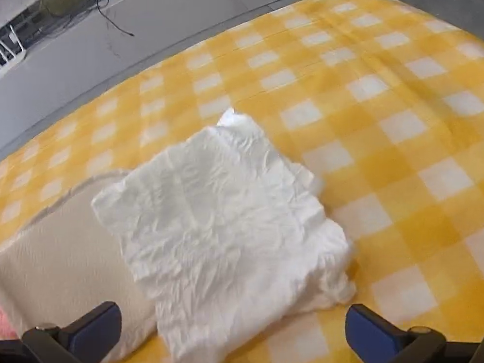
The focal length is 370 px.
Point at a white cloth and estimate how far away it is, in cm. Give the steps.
Pixel: (228, 238)
Edges: (138, 284), (313, 192)
Size in pixels = √((313 - 138)² + (284 - 192)²) = 198 px
Real size ≈ 10.4 cm
Depth = focal length · real size / size in pixels = 370 · 10.4 / 198 = 19.4 cm
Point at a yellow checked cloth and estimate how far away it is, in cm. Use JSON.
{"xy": [481, 203], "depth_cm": 17.6}
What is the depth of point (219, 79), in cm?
34.1
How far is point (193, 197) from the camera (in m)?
0.21
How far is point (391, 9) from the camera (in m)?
0.32
